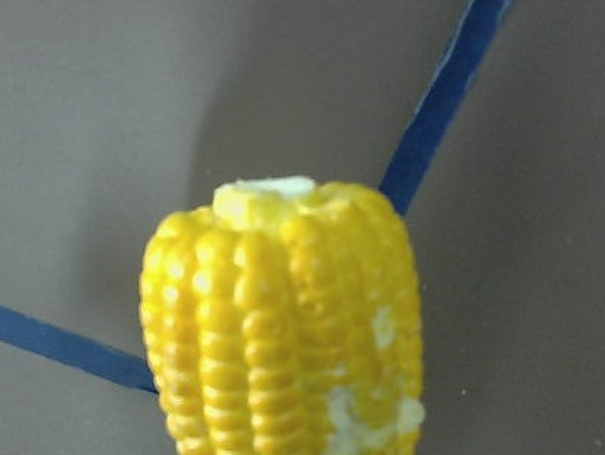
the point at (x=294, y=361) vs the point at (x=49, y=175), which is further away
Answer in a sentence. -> My answer is the point at (x=49, y=175).
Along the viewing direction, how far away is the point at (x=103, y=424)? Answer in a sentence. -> It's 20 cm away.
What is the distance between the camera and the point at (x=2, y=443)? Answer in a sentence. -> The depth is 20 cm.
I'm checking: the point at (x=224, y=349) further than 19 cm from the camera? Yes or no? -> No.
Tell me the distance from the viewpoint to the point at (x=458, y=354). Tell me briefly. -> Approximately 20 cm.
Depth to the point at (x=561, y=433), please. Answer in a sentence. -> The camera is 21 cm from the point at (x=561, y=433).
